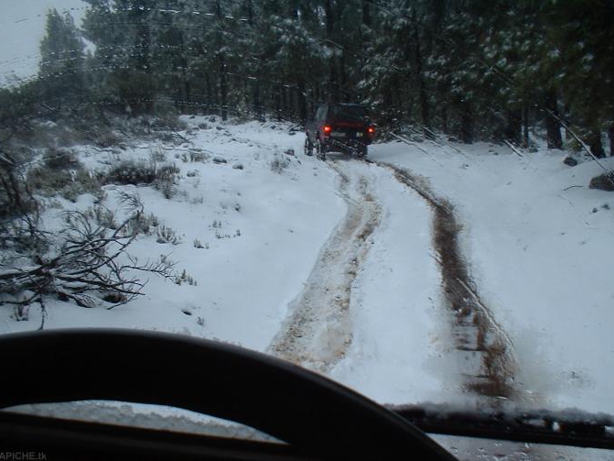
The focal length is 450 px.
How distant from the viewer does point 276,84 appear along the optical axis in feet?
32.5

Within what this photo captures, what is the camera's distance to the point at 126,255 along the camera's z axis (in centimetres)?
586

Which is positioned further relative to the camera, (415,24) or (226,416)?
(415,24)

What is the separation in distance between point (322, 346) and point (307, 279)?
218 cm

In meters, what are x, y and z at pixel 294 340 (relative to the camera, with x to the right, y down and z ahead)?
(-0.14, 1.21, 4.96)

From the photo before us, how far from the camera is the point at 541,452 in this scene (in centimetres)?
224

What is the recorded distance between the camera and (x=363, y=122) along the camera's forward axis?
14.5 metres

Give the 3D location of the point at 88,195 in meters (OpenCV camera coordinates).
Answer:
(-3.78, -0.60, 7.89)

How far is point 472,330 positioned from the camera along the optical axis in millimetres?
5081

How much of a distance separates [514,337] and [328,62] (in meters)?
5.28

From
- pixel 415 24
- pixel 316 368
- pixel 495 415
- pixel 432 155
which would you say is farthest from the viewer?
pixel 432 155

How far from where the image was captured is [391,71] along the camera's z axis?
8.14m

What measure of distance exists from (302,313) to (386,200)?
6428mm

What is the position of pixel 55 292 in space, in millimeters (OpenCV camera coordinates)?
(-2490, 616, 4526)

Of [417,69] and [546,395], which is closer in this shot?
[546,395]

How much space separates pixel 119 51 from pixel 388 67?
179 inches

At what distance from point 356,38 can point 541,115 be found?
350 centimetres

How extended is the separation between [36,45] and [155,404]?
18.4ft

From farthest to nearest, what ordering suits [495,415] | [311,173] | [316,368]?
[311,173], [316,368], [495,415]

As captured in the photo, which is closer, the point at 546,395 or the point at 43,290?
the point at 546,395

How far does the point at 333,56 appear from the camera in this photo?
751 cm

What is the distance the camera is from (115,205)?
7757 millimetres

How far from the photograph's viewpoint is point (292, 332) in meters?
5.18
